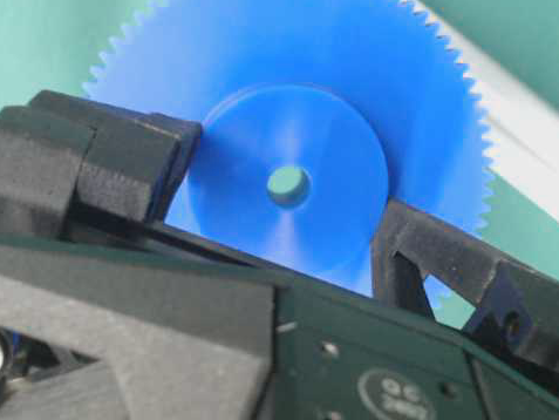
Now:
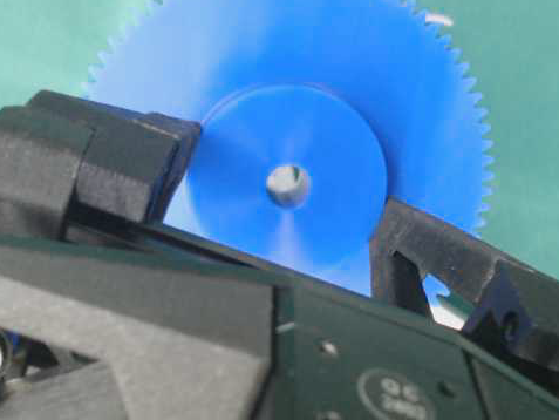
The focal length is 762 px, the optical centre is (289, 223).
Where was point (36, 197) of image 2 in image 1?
moved
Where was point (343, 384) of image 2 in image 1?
on the gripper
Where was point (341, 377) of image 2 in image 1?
on the gripper
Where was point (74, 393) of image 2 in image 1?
moved
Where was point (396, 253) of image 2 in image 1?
moved
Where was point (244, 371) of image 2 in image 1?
moved
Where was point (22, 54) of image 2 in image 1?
out of view
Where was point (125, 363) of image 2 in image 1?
moved
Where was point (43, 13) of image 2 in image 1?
out of view
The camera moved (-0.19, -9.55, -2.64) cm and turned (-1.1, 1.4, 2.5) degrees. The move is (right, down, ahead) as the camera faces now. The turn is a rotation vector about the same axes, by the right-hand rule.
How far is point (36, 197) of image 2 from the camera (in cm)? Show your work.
Match in image 1: it moved, so can't triangulate
Estimated depth ~ 11.6 cm
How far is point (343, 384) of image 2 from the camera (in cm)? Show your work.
Match in image 1: it moves with the camera, so can't triangulate
Estimated depth ~ 9.0 cm
